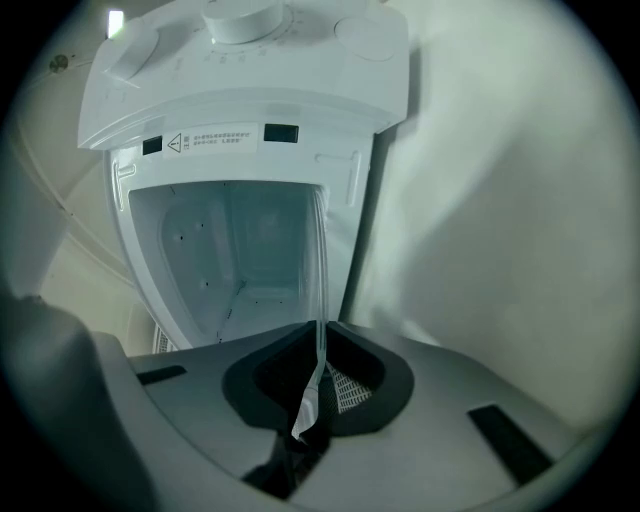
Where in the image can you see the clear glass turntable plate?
[321,270]

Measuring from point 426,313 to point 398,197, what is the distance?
0.078 metres

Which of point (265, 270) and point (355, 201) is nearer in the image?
point (355, 201)

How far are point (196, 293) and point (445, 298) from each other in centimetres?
30.1

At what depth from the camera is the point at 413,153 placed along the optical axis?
0.257ft

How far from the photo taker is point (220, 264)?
292 millimetres

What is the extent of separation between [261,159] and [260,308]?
33.3 cm

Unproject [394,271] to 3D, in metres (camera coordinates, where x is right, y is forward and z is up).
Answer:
(0.053, 0.103, -0.015)

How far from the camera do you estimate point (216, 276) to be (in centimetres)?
27.3

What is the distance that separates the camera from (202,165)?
7.9 centimetres

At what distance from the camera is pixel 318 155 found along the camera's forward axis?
0.093 m

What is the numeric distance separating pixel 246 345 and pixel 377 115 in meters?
0.145

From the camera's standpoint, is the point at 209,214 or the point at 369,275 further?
the point at 209,214

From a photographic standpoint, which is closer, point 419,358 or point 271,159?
point 419,358

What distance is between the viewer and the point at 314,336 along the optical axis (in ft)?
0.308

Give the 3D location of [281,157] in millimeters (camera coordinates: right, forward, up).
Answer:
(-26, 89, 61)

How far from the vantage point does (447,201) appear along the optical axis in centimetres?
6.1

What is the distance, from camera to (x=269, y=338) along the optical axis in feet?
0.248
